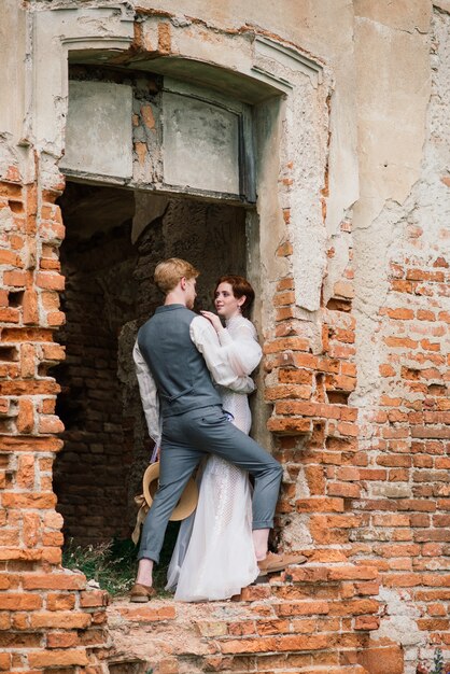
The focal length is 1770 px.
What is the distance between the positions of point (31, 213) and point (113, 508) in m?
8.18

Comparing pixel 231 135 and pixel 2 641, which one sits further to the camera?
pixel 231 135

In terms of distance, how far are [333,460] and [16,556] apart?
249 cm

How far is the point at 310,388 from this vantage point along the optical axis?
34.7ft

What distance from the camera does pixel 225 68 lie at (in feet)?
34.1

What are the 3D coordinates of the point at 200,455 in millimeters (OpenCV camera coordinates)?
(-141, 691, 10299)

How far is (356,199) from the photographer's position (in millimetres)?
11160

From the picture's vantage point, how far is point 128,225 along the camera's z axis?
55.4ft

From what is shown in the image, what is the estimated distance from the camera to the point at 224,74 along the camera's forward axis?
34.6ft

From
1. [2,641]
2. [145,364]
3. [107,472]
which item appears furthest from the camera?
[107,472]

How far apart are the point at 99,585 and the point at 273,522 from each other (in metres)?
1.23

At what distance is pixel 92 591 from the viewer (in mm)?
9130

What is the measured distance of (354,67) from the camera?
37.3 ft

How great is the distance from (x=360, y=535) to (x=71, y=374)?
650 centimetres

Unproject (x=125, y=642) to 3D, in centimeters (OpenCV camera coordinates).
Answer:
(-52, 161, 934)

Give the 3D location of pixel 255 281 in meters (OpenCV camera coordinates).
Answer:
(0.19, -0.34, 11.01)

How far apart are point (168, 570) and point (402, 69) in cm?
376

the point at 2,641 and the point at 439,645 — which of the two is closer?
the point at 2,641

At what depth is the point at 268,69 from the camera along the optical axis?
418 inches

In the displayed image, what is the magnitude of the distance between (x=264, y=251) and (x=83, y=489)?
6.75 metres

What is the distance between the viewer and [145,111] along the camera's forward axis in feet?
34.4

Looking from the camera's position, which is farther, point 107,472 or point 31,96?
point 107,472

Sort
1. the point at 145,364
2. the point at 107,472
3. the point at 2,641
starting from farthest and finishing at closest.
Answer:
the point at 107,472 → the point at 145,364 → the point at 2,641
